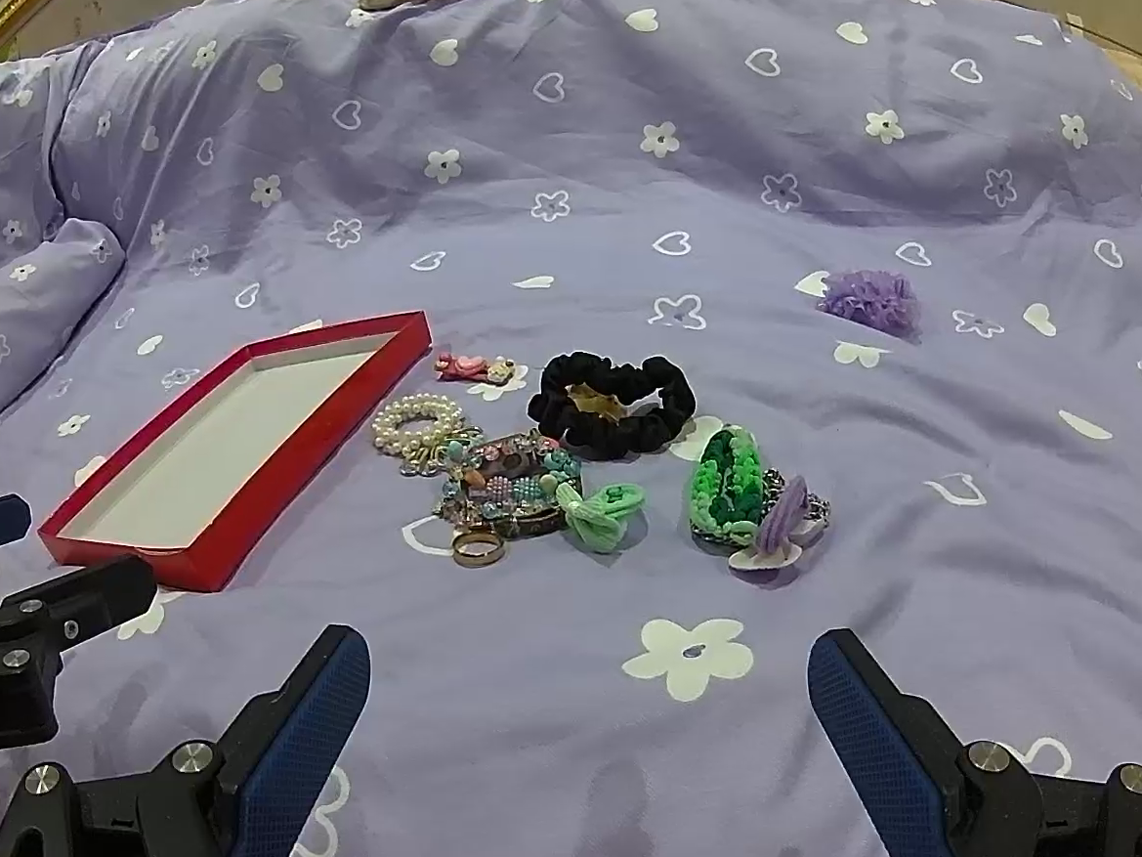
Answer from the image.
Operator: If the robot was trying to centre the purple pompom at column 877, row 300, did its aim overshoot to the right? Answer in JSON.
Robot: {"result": "no"}
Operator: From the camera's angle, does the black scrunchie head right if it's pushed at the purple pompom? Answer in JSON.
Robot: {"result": "yes"}
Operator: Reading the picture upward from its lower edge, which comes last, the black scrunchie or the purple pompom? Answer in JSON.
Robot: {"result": "the purple pompom"}
